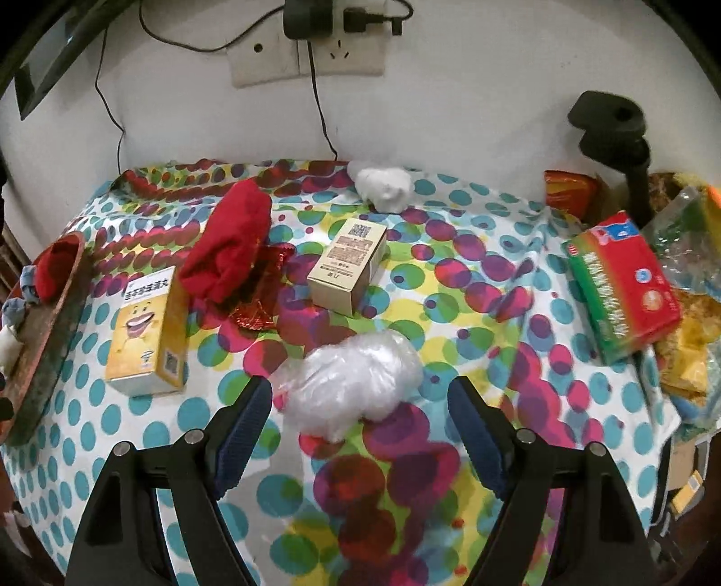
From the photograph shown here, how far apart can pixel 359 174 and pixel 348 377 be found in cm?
18.1

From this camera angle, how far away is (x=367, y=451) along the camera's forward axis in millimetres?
127

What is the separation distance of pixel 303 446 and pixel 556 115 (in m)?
0.355

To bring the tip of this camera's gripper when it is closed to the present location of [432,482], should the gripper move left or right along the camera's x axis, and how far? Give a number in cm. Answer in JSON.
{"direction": "right", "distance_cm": 3.2}

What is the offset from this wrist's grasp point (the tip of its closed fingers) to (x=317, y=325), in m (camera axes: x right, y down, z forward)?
(-0.028, -0.024, 0.044)

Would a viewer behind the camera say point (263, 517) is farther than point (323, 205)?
No

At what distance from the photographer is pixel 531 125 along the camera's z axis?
0.198 meters

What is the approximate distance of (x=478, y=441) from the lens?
0.255 feet

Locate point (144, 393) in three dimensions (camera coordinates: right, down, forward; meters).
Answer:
(-0.144, 0.059, 0.137)

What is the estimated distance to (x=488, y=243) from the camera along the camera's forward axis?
0.215m

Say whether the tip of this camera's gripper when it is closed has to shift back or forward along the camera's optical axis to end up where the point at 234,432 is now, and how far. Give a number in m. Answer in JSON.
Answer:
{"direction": "back", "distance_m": 0.056}

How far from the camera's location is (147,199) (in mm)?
305

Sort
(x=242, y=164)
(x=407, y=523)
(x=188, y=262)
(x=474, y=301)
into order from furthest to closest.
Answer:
(x=242, y=164) → (x=474, y=301) → (x=188, y=262) → (x=407, y=523)

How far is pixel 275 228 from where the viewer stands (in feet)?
0.756

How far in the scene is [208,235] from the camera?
0.151 metres

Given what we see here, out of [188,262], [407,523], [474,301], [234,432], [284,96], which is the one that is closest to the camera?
[234,432]

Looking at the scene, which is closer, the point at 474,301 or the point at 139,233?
the point at 474,301

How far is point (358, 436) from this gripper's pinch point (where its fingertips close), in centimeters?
3.1

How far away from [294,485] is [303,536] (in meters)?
0.029

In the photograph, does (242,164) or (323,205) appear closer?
(323,205)

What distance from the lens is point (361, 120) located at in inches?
9.68

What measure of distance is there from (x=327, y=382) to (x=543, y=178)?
31.1 cm

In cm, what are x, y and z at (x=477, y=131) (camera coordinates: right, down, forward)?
(12.1, -17.9, 22.6)

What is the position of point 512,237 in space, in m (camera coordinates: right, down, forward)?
(0.140, -0.063, 0.222)

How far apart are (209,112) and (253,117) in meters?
0.069

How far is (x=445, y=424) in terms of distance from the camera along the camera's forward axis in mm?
130
